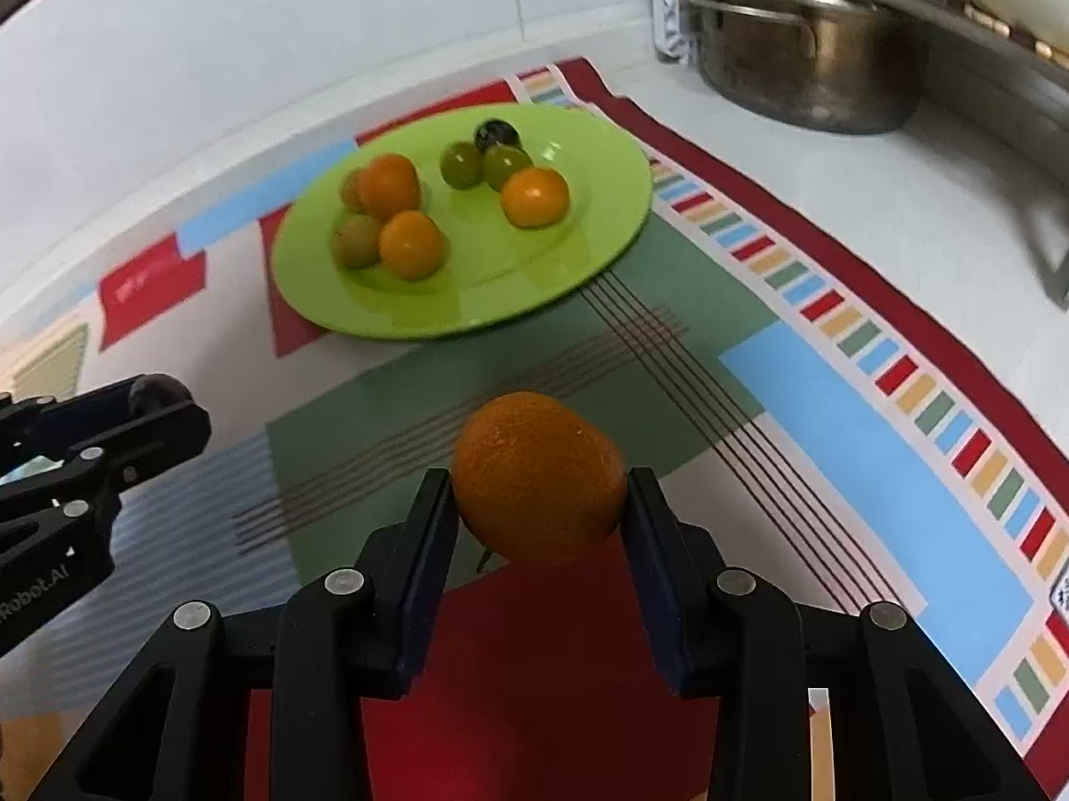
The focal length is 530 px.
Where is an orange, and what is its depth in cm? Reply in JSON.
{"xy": [537, 476], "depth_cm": 10.0}
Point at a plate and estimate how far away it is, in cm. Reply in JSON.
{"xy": [499, 271], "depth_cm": 25.9}
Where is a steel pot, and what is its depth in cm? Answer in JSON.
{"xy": [789, 50], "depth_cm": 29.3}
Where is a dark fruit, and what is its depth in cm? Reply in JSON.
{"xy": [495, 132], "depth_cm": 30.9}
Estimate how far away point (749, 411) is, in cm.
19.3
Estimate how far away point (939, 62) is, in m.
0.338
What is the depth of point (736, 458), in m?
0.181
